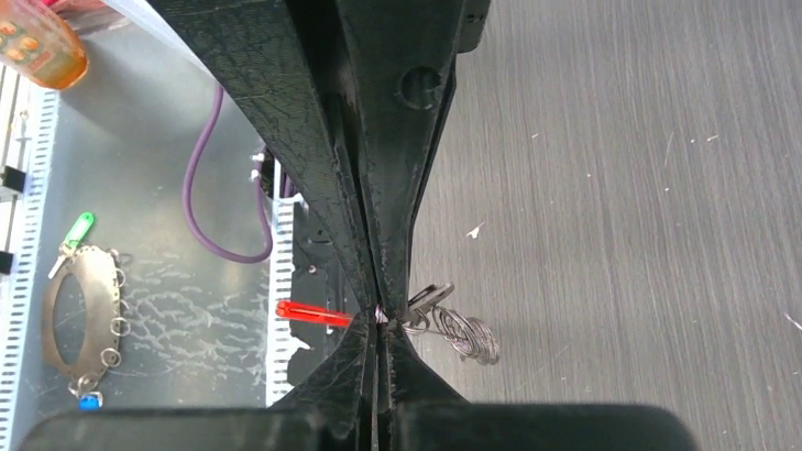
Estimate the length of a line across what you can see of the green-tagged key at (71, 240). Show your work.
True size ≈ 9.6 cm
Endpoints: (48, 274), (91, 213)
Size in pixels = √((91 − 48)² + (274 − 213)²) = 75 px
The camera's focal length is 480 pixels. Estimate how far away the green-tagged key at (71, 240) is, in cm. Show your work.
Distance from the camera = focal length × true size / size in pixels = 480 × 9.6 / 75 = 61.4 cm
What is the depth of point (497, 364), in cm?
46.2
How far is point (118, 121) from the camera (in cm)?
63.4
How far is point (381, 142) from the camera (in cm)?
10.1
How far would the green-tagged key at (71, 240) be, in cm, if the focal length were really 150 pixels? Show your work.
Distance from the camera = focal length × true size / size in pixels = 150 × 9.6 / 75 = 19.2 cm
